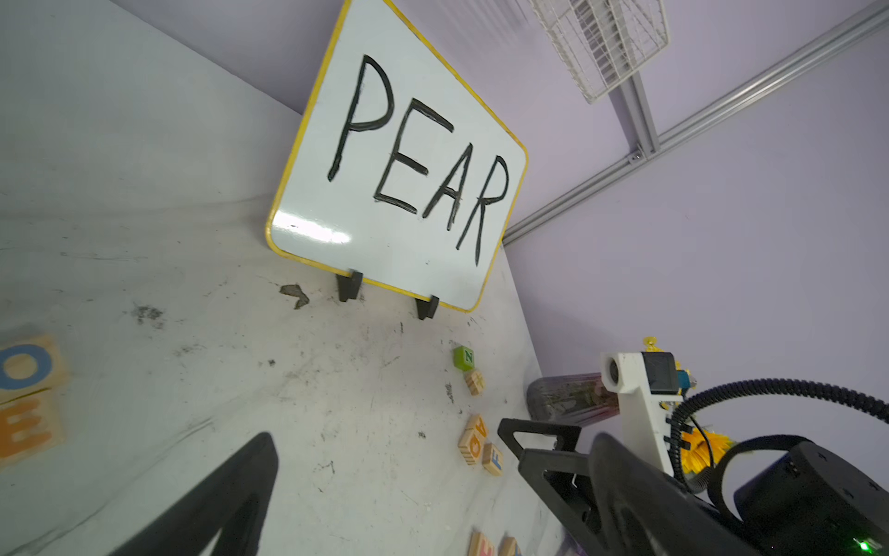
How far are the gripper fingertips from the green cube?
approx. 409 millimeters

